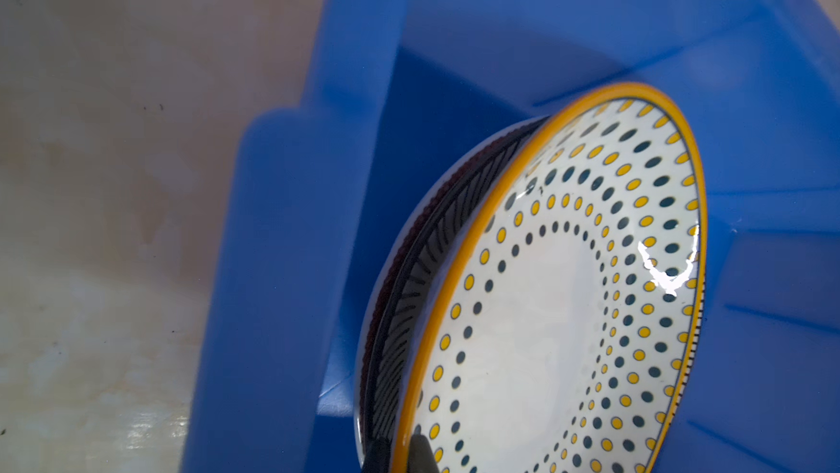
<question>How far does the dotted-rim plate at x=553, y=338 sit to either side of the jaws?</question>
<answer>8.6 centimetres right</answer>
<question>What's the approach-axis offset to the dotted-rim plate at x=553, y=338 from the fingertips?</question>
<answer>7.7 centimetres</answer>
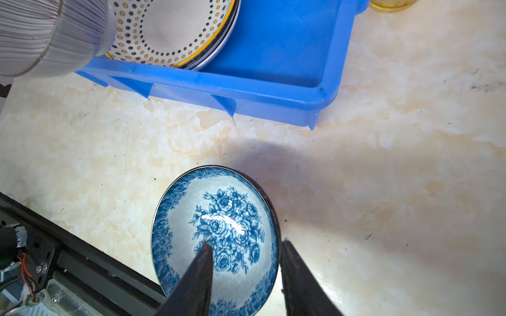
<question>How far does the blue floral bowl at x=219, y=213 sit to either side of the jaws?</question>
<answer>2.5 centimetres left</answer>
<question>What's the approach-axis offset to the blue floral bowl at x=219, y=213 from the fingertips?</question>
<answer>7.4 centimetres</answer>
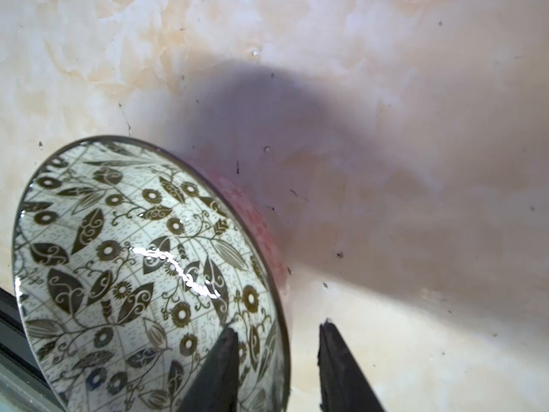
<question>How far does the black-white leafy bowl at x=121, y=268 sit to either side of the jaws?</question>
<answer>7.3 centimetres left</answer>
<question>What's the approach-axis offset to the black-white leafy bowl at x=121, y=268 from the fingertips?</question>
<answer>4.7 centimetres</answer>
